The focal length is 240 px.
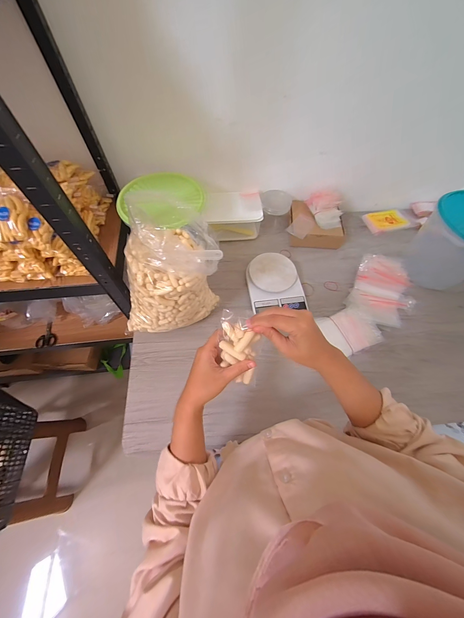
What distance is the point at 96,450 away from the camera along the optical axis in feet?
3.894

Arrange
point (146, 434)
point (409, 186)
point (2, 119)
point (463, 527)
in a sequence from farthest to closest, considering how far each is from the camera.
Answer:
point (409, 186)
point (146, 434)
point (2, 119)
point (463, 527)

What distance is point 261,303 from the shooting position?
65.2 centimetres

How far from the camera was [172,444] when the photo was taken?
1.105ft

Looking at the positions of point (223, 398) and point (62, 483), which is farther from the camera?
point (62, 483)

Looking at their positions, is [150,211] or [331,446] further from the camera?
[150,211]

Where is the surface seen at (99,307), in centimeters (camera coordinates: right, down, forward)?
(-50.5, -0.7, 91.3)

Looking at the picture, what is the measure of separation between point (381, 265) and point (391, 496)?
0.606m

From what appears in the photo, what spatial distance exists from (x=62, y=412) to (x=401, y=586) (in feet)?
5.501

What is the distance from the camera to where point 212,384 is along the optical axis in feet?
1.108

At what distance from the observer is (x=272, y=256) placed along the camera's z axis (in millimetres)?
695

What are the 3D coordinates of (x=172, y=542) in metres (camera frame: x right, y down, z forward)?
(-0.070, 0.276, 0.283)

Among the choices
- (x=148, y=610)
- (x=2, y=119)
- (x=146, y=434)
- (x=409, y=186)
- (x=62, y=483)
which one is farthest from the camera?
(x=62, y=483)

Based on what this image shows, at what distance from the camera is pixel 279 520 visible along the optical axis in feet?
0.740

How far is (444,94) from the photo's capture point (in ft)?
2.310

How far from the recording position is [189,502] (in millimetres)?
306

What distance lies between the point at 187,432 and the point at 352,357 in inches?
17.72

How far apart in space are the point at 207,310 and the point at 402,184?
84.9 centimetres

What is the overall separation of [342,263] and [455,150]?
0.462 meters

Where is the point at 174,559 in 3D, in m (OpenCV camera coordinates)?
(-0.066, 0.285, 0.273)

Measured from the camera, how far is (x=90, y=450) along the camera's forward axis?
1168 millimetres

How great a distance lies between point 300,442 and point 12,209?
67.8 cm

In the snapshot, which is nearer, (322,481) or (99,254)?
(322,481)
